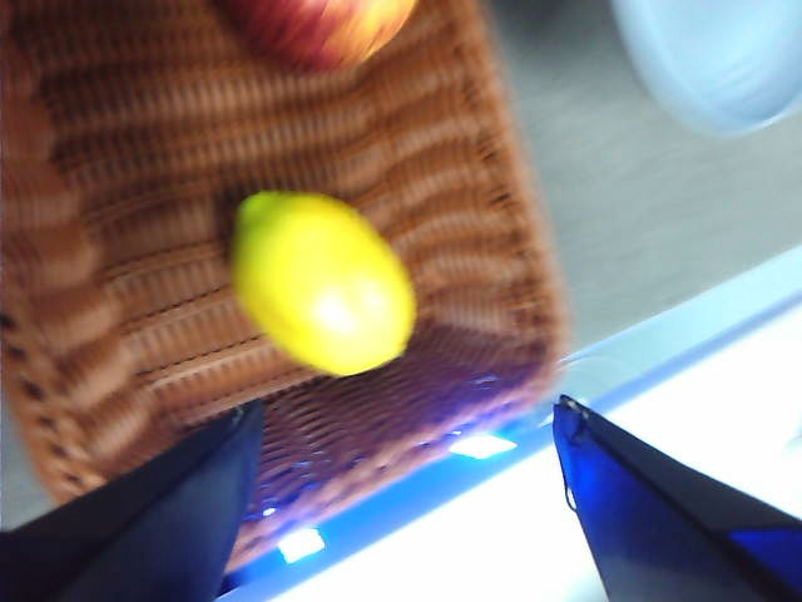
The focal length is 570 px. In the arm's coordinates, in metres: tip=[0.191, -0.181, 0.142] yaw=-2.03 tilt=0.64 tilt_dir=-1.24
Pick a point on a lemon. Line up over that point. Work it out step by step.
Lemon: at (321, 282)
Spot straight below the gripper: (272, 385)
Error right in the image ~ 0.004 m
Error up in the image ~ 0.039 m
Image right, in the arm's axes = (cos(yaw), sin(yaw)) = (cos(-2.03), sin(-2.03)) = (-0.443, -0.896)
Image up, in the arm's axes = (-sin(yaw), cos(yaw)) = (0.896, -0.443)
Move = error right * image right + error up * image up = 0.004 * (-0.443, -0.896) + 0.039 * (0.896, -0.443) = (0.033, -0.021) m
Goal = tip + move = (0.191, -0.181) + (0.033, -0.021) = (0.224, -0.202) m
Distance to move = sqrt(0.033**2 + (-0.021)**2) = 0.039 m
Lined up before moving (within 0.02 m)? 0.039 >= 0.02, so no
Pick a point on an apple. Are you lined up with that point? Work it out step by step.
Apple: at (313, 34)
Spot straight below the gripper: (272, 385)
Error right in the image ~ -0.003 m
Error up in the image ~ 0.125 m
Image right, in the arm's axes = (cos(yaw), sin(yaw)) = (cos(-2.03), sin(-2.03)) = (-0.443, -0.896)
Image up, in the arm's axes = (-sin(yaw), cos(yaw)) = (0.896, -0.443)
Move = error right * image right + error up * image up = -0.003 * (-0.443, -0.896) + 0.125 * (0.896, -0.443) = (0.113, -0.053) m
Goal = tip + move = (0.191, -0.181) + (0.113, -0.053) = (0.304, -0.234) m
Distance to move = sqrt(0.113**2 + (-0.053)**2) = 0.125 m
Lined up (within 0.02 m)? 0.125 >= 0.02, so no
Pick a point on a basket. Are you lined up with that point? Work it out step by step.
Basket: at (145, 119)
Spot straight below the gripper: (272, 385)
Error right in the image ~ -0.053 m
Error up in the image ~ 0.104 m
Image right, in the arm's axes = (cos(yaw), sin(yaw)) = (cos(-2.03), sin(-2.03)) = (-0.443, -0.896)
Image up, in the arm's axes = (-sin(yaw), cos(yaw)) = (0.896, -0.443)
Move = error right * image right + error up * image up = -0.053 * (-0.443, -0.896) + 0.104 * (0.896, -0.443) = (0.117, 0.001) m
Goal = tip + move = (0.191, -0.181) + (0.117, 0.001) = (0.308, -0.180) m
Distance to move = sqrt(0.117**2 + 0.001**2) = 0.117 m
Lined up (within 0.02 m)? 0.117 >= 0.02, so no
